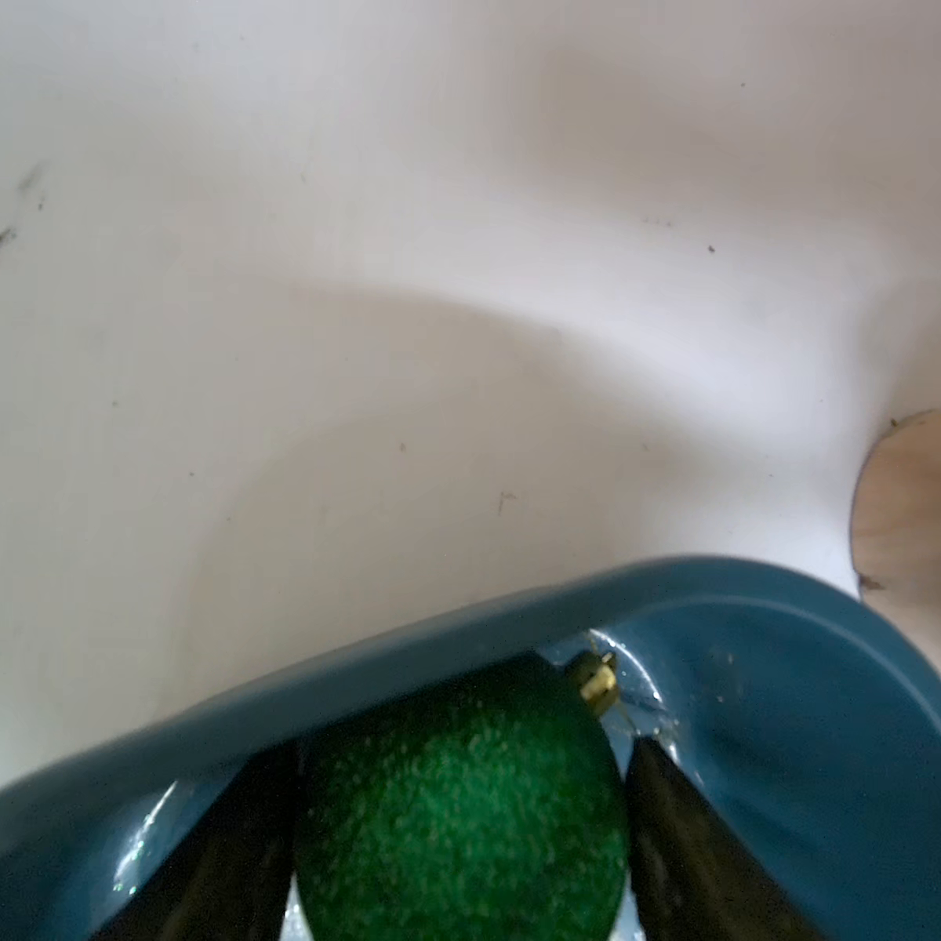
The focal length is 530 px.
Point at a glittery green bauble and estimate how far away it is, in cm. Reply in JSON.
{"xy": [461, 828], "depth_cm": 7.5}
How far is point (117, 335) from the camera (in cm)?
11.7
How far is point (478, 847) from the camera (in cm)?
7.4
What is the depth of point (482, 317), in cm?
13.2
